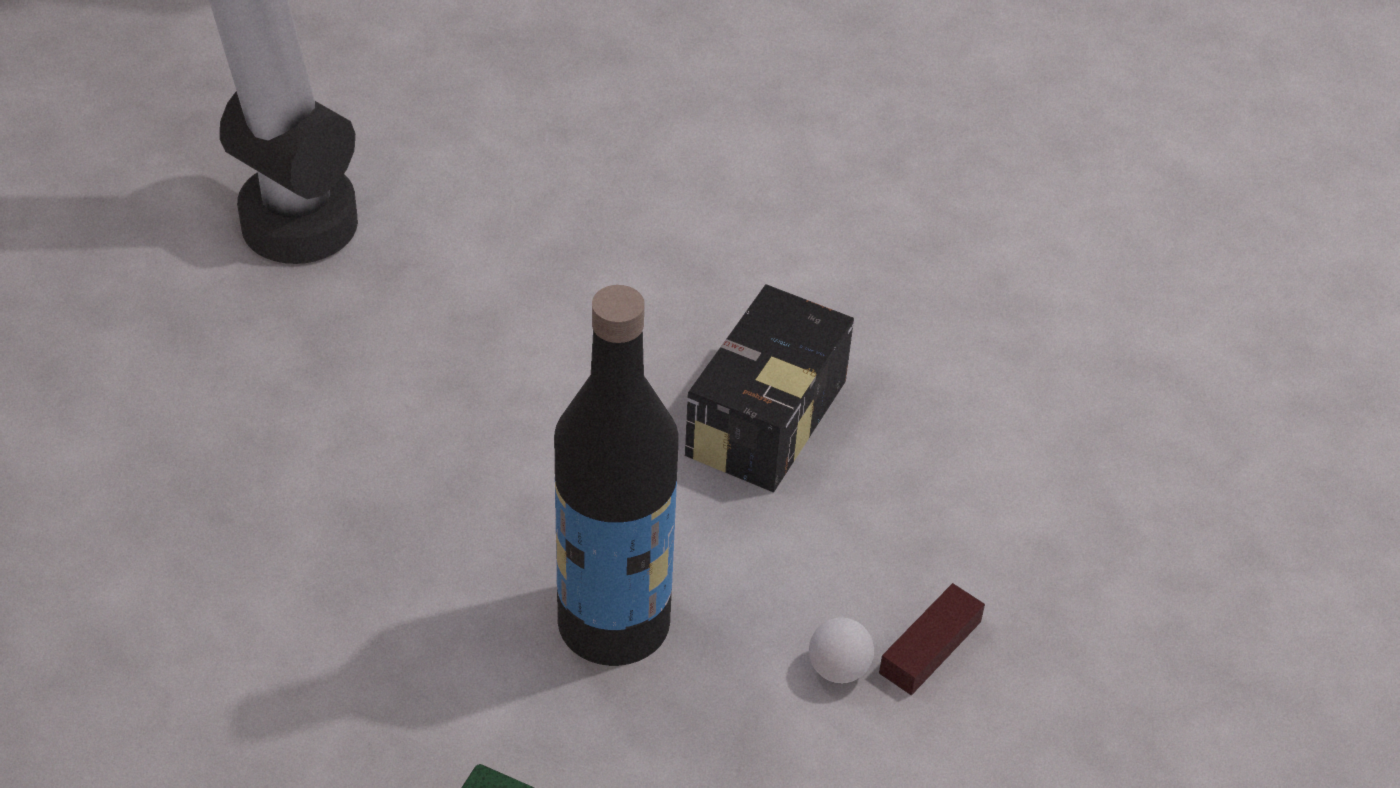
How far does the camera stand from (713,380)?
147.5 centimetres

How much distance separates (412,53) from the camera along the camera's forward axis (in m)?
1.819

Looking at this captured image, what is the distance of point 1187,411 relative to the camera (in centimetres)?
156.7

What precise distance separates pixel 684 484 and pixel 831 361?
13.8 centimetres

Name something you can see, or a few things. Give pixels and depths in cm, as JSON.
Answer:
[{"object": "bottle", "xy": [615, 496], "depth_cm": 126.3}, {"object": "block", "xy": [931, 639], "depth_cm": 139.1}]

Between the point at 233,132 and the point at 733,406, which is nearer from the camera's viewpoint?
the point at 733,406

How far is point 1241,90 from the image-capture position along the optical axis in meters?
1.828

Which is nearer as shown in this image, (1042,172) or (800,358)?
(800,358)

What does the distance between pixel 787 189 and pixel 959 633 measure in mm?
467

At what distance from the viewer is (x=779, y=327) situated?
1.513m

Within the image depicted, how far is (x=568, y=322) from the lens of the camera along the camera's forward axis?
63.21 inches

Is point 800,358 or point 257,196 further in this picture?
point 257,196

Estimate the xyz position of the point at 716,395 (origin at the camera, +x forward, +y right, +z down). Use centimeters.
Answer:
(146.6, 1.2, 0.1)

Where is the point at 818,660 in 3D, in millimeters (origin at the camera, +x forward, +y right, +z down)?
(1367, 77, 173)

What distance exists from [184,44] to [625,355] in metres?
0.781

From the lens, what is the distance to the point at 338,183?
1.650 m

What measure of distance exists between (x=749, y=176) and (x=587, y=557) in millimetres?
513

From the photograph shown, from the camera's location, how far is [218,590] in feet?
4.662
